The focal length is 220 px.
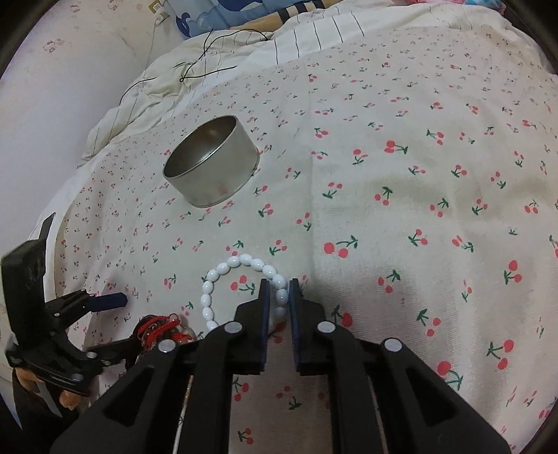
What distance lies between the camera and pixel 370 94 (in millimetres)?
178

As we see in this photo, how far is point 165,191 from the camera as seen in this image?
0.263m

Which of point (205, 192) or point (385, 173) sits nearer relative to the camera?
point (385, 173)

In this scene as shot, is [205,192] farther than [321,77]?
No

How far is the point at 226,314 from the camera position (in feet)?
0.445

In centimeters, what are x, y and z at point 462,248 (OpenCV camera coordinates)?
(10.3, 0.8, 8.8)

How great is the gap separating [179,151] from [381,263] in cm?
24.3

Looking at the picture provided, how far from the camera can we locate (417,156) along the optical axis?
11.7 cm

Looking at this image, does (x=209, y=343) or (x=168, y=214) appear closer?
(x=209, y=343)

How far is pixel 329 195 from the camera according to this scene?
12.5cm

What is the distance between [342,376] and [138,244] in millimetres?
267

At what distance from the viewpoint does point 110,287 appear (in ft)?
0.753

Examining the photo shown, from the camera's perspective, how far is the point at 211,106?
0.364 meters

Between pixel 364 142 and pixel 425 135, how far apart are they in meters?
0.050

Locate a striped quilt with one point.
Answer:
(302, 42)

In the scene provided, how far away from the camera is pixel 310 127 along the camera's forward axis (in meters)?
0.181

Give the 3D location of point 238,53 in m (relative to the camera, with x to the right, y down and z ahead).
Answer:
(-0.136, -0.593, 0.512)
